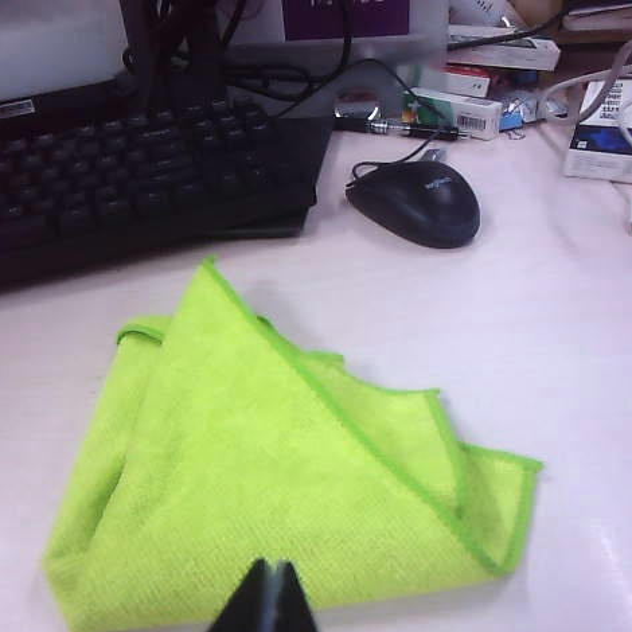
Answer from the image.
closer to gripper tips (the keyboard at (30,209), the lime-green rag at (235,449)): The lime-green rag.
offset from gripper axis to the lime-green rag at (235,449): 2.9 cm left; 7.8 cm down.
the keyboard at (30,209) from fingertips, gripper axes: 18.6 cm left; 4.6 cm down; 31.1 cm forward.
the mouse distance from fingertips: 33.2 cm.
